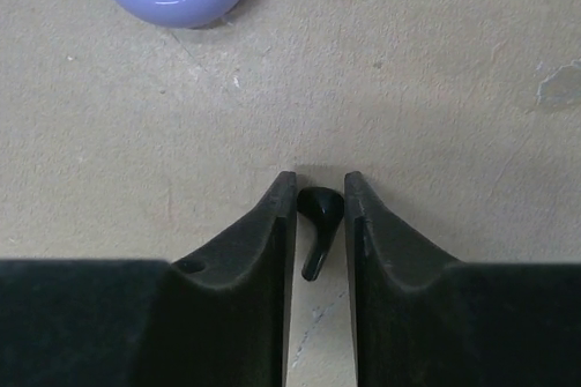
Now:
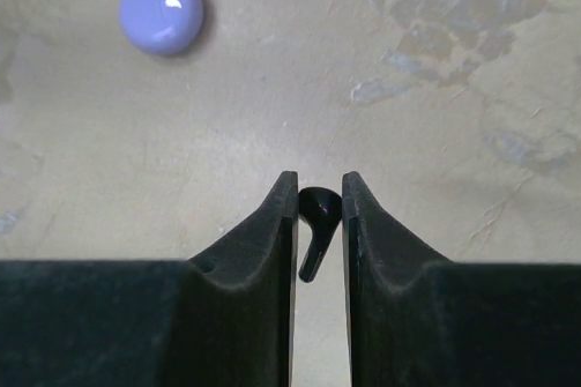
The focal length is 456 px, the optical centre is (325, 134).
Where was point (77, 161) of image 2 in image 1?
[49, 213]
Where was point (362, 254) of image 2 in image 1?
on the gripper
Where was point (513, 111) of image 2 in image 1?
out of view
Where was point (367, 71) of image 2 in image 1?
[570, 48]
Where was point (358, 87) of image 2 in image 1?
[552, 77]
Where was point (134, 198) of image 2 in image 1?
hidden
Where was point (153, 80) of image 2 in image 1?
[168, 70]
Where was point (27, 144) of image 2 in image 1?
out of view
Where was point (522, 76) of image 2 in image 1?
out of view
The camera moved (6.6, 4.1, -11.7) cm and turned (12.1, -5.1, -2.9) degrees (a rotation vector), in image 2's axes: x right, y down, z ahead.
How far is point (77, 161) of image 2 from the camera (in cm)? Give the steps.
In image 1: (49, 213)
Lens distortion: small
Without the rotation = (49, 213) rotated by (-12.1, 5.1, 2.9) degrees = (82, 297)
Shift in y = 297 - 161 = 136 px
Pixels from centre = 297 - 134 = 163 px
Depth = (focal length * move down - pixels from centre * move ahead) / shift = (456 * 4.1 - 163 * (-11.7)) / 136 = (1869.6 - (-1907.1)) / 136 = 3776.7 / 136 = 27.8 cm
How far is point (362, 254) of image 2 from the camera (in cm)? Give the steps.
In image 1: it moves with the camera, so can't triangulate
Estimated depth ≈ 8.3 cm
